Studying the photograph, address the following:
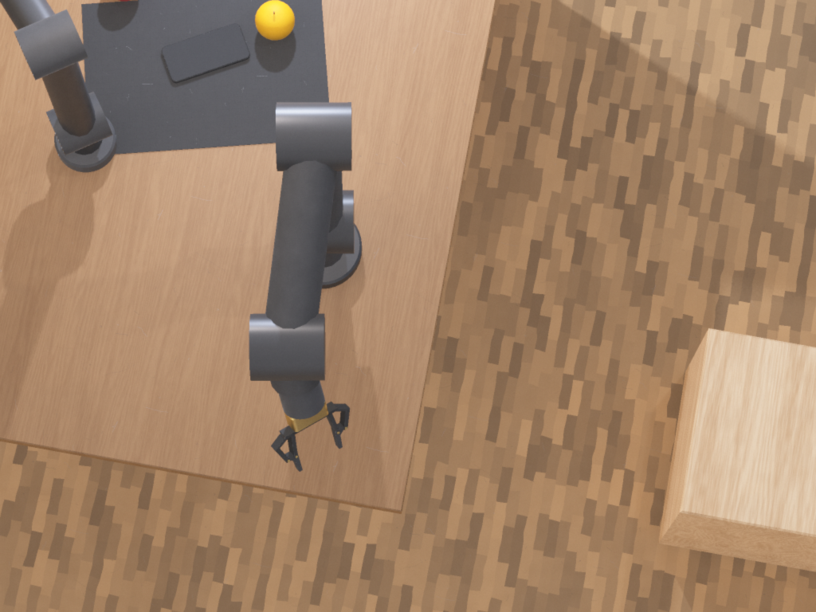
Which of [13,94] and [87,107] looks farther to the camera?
[13,94]

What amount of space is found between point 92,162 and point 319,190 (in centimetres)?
65.6

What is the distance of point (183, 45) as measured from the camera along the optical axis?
4538 millimetres

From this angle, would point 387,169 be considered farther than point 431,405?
No

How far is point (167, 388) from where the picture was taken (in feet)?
14.42

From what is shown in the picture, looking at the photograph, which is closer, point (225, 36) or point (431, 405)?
point (225, 36)

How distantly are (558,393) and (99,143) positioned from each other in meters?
1.29

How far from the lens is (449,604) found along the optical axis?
517.9 centimetres

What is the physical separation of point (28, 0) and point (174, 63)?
1.875 ft

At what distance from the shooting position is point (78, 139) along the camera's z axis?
4358 mm

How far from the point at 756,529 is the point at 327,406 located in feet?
3.63

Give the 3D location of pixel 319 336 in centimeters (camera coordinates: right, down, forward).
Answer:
(-13.9, 4.8, 396.7)

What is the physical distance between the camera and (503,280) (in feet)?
17.54

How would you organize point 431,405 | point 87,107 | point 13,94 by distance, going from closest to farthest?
point 87,107 → point 13,94 → point 431,405

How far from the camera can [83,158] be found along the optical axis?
4457 millimetres

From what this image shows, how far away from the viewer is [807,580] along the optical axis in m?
5.20

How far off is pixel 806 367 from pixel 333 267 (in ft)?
3.42

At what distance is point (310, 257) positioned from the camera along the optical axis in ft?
13.01

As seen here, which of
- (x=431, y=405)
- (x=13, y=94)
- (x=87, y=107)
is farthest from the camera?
(x=431, y=405)

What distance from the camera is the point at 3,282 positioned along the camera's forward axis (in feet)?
14.56

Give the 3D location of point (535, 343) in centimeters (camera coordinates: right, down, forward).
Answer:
(26.6, 7.8, 531.5)

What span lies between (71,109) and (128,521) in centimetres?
127.0

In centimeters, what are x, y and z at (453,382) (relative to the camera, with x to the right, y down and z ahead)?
(9.6, 16.0, 529.2)
